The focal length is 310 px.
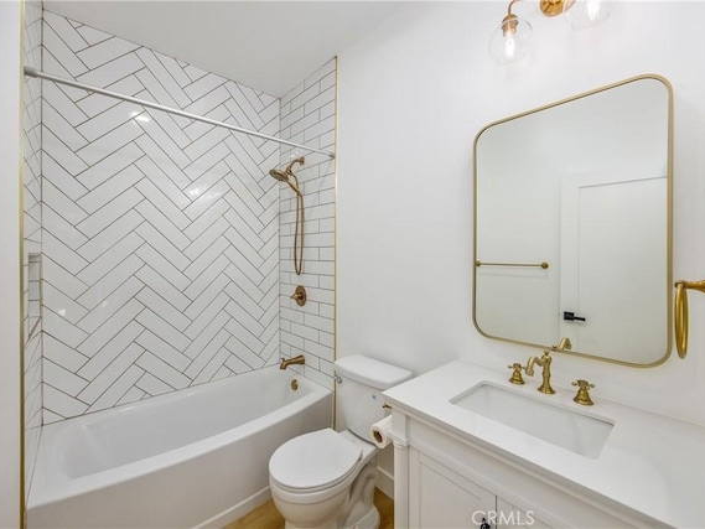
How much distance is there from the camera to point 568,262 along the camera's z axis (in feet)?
3.73

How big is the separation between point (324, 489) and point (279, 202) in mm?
2016

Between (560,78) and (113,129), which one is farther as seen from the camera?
(113,129)

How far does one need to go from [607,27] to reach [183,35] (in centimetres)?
210

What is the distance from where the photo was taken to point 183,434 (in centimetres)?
199

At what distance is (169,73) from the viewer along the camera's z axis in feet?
6.69

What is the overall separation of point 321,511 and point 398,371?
0.67m

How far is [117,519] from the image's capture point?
1251 mm

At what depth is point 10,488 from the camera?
38.3 inches

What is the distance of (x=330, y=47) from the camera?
1973 millimetres

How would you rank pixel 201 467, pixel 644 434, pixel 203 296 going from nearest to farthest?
1. pixel 644 434
2. pixel 201 467
3. pixel 203 296

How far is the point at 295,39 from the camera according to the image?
1.88 m

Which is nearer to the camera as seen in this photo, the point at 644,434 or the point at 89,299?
the point at 644,434

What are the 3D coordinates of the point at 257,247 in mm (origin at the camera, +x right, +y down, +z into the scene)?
(-764, -139, 2458)

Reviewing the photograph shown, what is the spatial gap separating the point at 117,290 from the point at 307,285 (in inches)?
47.1

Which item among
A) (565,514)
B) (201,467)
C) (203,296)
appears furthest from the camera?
(203,296)

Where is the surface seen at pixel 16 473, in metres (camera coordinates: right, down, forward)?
(-1.10, 0.68, 0.98)

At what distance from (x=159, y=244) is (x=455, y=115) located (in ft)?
6.30

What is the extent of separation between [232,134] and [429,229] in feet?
5.51

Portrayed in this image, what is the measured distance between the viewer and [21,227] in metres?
0.98

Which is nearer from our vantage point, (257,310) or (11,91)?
(11,91)

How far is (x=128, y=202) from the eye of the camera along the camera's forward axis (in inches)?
74.7

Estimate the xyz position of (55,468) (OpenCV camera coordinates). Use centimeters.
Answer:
(-131, 90, 133)
